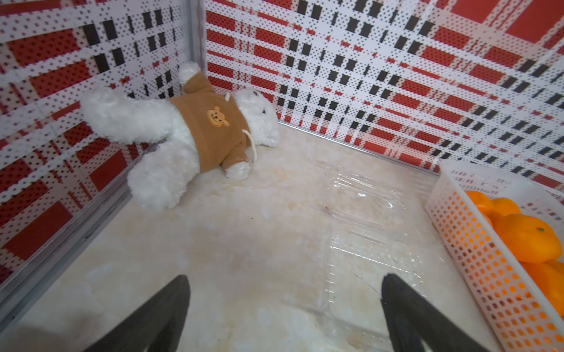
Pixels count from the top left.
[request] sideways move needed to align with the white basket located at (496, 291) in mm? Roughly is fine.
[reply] Right by 310 mm
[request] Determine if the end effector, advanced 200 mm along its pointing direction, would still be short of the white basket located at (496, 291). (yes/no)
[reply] No
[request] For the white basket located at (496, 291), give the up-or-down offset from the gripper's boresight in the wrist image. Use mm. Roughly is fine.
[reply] Down by 187 mm
